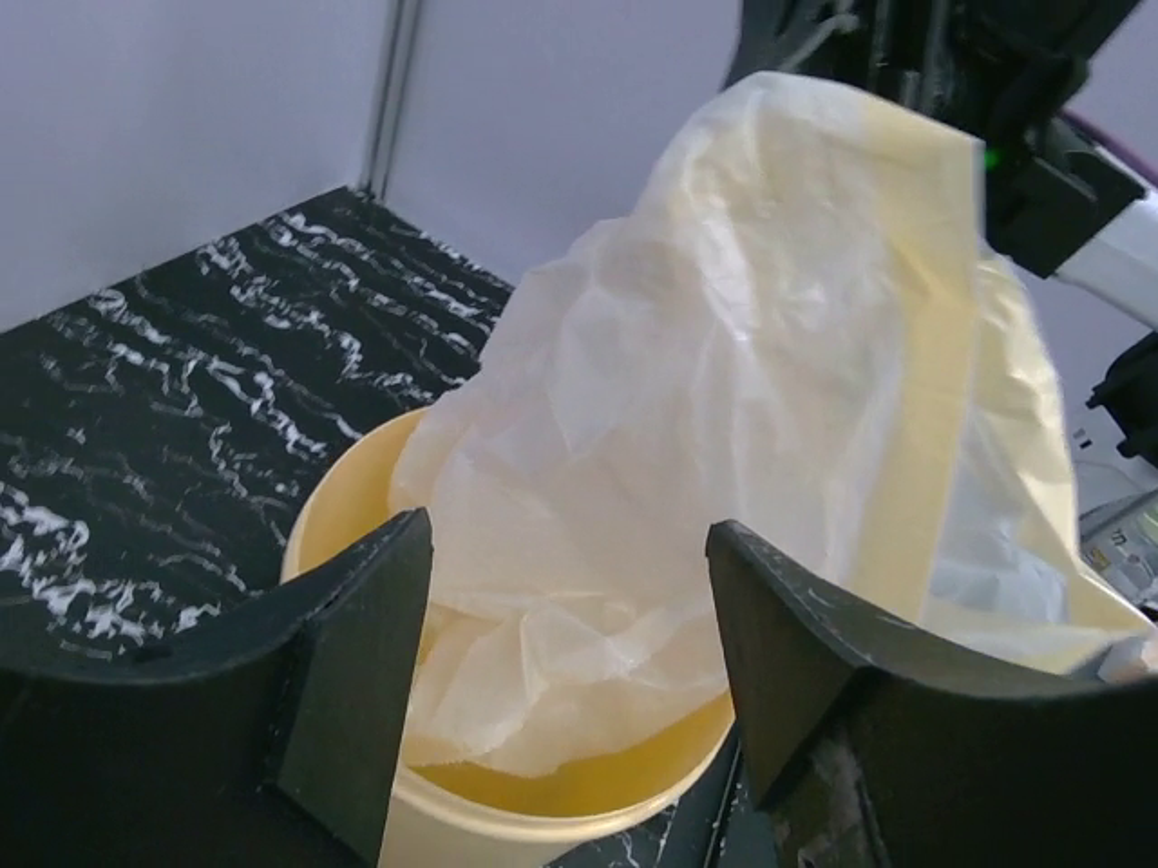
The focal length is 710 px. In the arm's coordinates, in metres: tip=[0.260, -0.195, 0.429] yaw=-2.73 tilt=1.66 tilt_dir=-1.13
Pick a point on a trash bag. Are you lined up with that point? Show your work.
Trash bag: pixel (793, 351)
Where the gripper would land, going straight down: (425, 795)
Gap right in the picture ≈ 0.068 m
Gap up in the picture ≈ 0.080 m
Picture right, in the arm's axes = (cos(yaw), sin(yaw)) = (cos(-2.73), sin(-2.73)) = (-0.916, -0.400)
Picture up, in the arm's axes = (-sin(yaw), cos(yaw)) = (0.400, -0.916)
Move = gap right × picture right + gap up × picture up = 0.068 × (-0.916, -0.400) + 0.080 × (0.400, -0.916) = (-0.030, -0.100) m
Target = tip + move = (0.260, -0.195) + (-0.030, -0.100) = (0.230, -0.295) m
Length of the move = √((-0.030)² + (-0.100)²) = 0.104 m
Lined up (within 0.02 m)? 0.104 ≥ 0.02, so no
